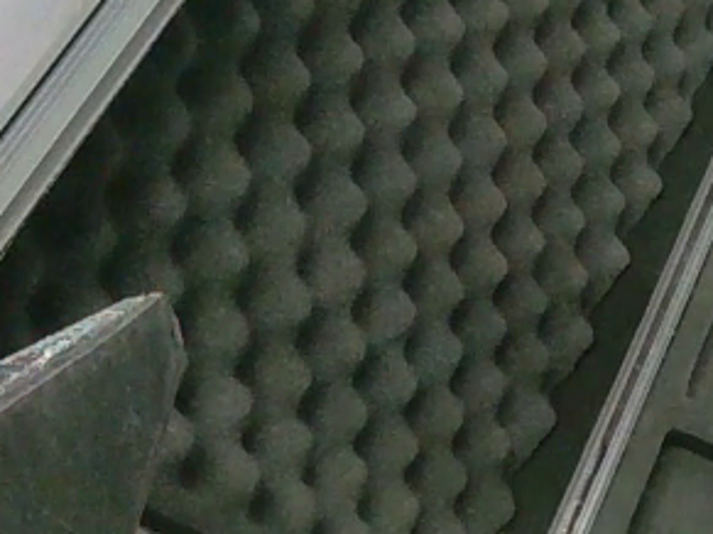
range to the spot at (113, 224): 0.261 metres
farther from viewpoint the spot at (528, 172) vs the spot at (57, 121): the spot at (528, 172)
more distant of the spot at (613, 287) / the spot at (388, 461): the spot at (613, 287)
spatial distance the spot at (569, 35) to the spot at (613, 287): 0.092 metres
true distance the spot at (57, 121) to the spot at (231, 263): 0.068 metres
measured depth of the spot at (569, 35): 0.358 metres
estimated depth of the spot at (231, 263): 0.286 metres
